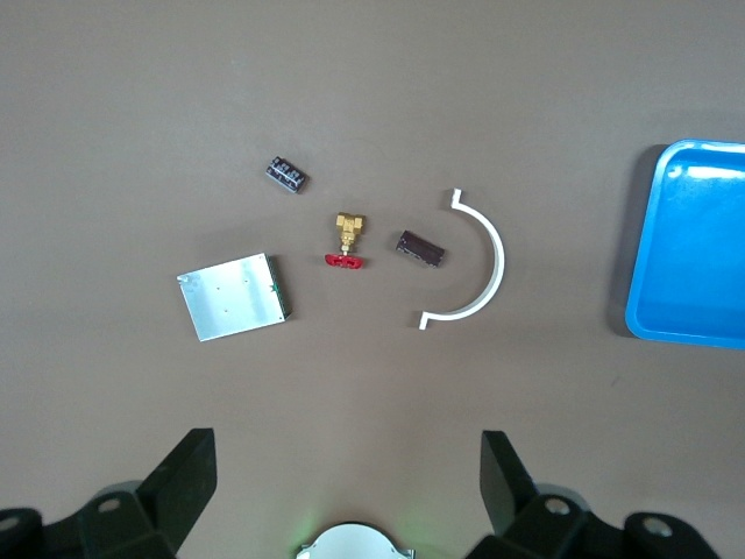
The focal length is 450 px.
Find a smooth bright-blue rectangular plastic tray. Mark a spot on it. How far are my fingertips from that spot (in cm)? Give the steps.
Where the fingertips would meet: pixel (347, 455), depth ≈ 16.4 cm
Smooth bright-blue rectangular plastic tray: pixel (687, 296), depth ≈ 62.5 cm
Forward = object depth - fingertip depth = 62.5 - 16.4 = 46.1 cm
Right of the fingertips ≈ 44.5 cm
Down from the fingertips ≈ -4.6 cm
Distance = √(forward² + right² + down²) = √(46.1² + 44.5² + (-4.6)²) = 64.2 cm
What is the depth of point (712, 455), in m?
0.674
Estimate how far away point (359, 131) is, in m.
0.607
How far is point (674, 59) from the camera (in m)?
0.570
